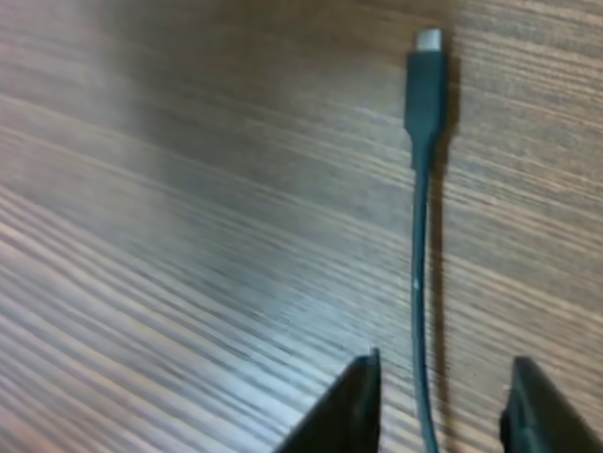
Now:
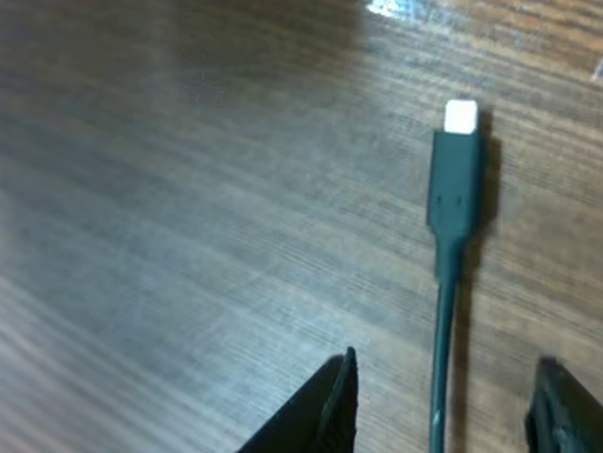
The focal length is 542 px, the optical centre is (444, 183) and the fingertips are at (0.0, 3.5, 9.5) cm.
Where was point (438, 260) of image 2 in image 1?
[414, 155]
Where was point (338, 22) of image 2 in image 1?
out of view
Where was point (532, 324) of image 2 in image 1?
[491, 204]
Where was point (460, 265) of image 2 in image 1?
[432, 159]
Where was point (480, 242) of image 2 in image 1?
[447, 141]
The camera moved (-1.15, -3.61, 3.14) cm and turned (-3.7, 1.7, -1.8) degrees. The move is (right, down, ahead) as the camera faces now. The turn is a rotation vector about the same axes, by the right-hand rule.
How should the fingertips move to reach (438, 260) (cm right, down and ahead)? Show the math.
Match in image 1: (414, 155)
Lens distortion: small
Corrected for the turn = (414, 155) rotated by (3.7, -1.7, 1.8) degrees = (399, 118)
Disparity in y = 118 - 260 = -142 px
Pixels from centre = 118 - 183 = -65 px
Depth = (focal length · move down - pixels from centre · move ahead) / disparity = (542 · (-3.61) - (-65) · 3.14) / (-142) = (-1956.62 - (-204.1)) / (-142) = -1752.52 / (-142) = 12.3 cm
Right of the camera = (x - centre x) · depth / focal length = (438 - 444) · 12.3 / 542 = -0.1 cm
Down from the camera = (y - centre y) · depth / focal length = (260 - 183) · 12.3 / 542 = 1.7 cm
From the fingertips = (right, down, depth) - fingertips = (-0.1, 1.7, 12.3) - (0.0, 3.5, 9.5) = (-0.1, -1.8, 2.8) cm
Is that point where the fingertips would close? no
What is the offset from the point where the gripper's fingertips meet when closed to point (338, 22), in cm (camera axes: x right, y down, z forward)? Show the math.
Match in image 1: out of view, so can't triangulate
Estimated depth ≈ 13.2 cm
Right of the camera = (x - centre x) · depth / focal length = (338 - 444) · 13.2 / 542 = -2.6 cm
Down from the camera = (y - centre y) · depth / focal length = (22 - 183) · 13.2 / 542 = -3.9 cm
From the fingertips = (right, down, depth) - fingertips = (-2.6, -3.9, 13.2) - (0.0, 3.5, 9.5) = (-2.6, -7.4, 3.7) cm
Is that point where the fingertips would close? no
